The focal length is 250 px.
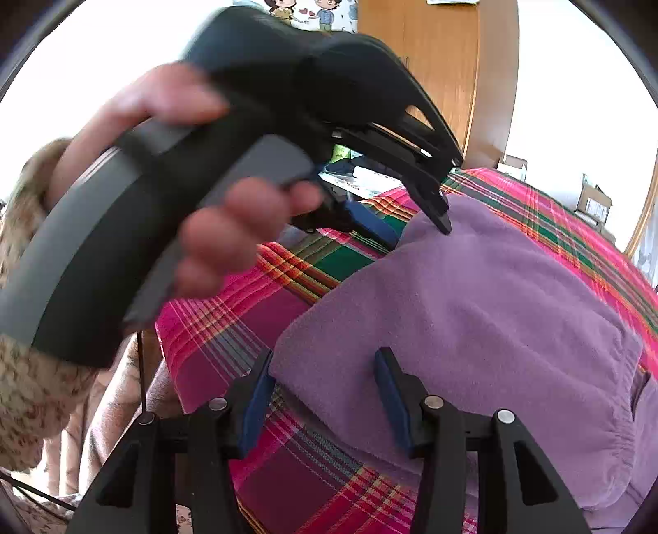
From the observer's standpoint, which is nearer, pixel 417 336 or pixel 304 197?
pixel 304 197

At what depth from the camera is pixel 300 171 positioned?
8.8 centimetres

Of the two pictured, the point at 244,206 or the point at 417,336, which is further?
the point at 417,336

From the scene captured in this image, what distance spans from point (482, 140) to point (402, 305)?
1.283 m

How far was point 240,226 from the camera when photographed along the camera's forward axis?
0.235ft

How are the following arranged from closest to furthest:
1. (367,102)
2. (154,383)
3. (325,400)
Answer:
(367,102)
(325,400)
(154,383)

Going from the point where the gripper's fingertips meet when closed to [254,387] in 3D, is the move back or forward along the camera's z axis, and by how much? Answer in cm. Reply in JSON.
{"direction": "back", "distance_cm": 4.0}

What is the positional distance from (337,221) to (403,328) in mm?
88

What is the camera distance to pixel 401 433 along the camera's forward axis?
0.234 feet

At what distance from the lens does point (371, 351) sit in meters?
0.119

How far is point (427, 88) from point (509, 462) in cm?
134.9

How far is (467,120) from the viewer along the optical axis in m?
0.787

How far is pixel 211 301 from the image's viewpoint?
6.49 inches

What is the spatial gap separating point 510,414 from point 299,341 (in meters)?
0.098

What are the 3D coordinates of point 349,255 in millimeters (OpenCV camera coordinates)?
(18, -27, 203)

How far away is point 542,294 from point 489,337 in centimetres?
6.8

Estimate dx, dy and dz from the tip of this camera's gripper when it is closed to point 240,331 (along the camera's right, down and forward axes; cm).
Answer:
(-5.4, -1.0, 1.8)

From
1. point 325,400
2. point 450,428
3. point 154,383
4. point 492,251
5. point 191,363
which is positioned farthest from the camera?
point 154,383

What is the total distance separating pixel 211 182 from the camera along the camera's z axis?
62 millimetres

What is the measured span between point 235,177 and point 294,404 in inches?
4.11

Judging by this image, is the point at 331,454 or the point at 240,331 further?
the point at 240,331

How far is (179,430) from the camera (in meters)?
0.065

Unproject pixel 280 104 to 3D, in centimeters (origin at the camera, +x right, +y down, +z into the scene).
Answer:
(-1.7, -6.9, 7.5)

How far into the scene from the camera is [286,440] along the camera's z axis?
10.4cm

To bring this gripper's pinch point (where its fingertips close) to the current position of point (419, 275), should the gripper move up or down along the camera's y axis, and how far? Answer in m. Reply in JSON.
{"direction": "up", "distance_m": 0.044}

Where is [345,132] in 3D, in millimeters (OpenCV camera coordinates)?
(9, -73, 103)

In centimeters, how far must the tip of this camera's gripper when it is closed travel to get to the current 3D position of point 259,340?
4.3
